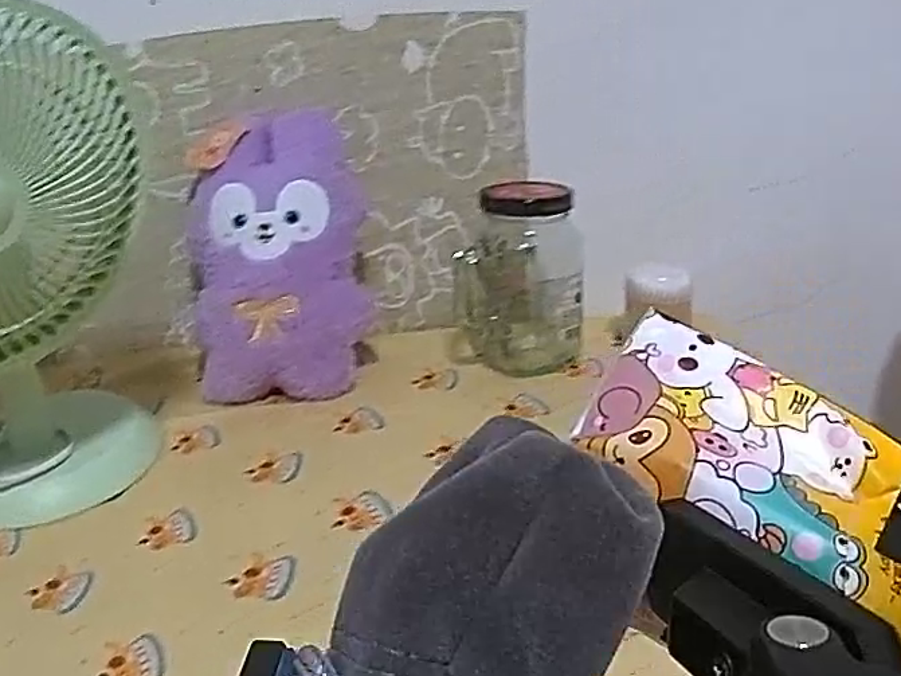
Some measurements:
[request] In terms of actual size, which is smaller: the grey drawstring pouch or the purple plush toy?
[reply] the grey drawstring pouch
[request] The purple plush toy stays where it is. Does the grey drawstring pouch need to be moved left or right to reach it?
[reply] left
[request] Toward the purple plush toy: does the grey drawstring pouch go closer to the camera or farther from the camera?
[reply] farther
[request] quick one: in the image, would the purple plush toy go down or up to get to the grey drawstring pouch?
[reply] down
